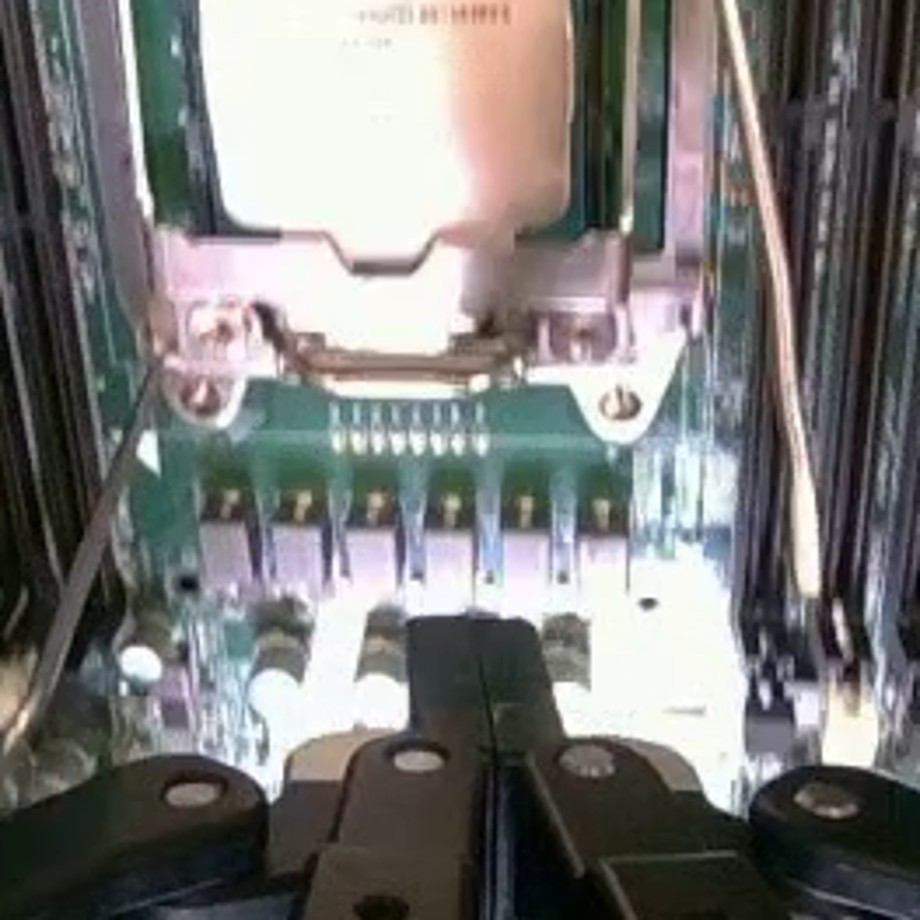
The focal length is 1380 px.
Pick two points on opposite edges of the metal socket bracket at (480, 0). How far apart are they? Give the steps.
Real size ≈ 7.6 cm
Edges: (75, 0), (711, 0)
Size in the image = 711 - 75 = 636 px
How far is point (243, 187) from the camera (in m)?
0.169
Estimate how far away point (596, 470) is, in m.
0.188
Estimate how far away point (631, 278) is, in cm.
17.3
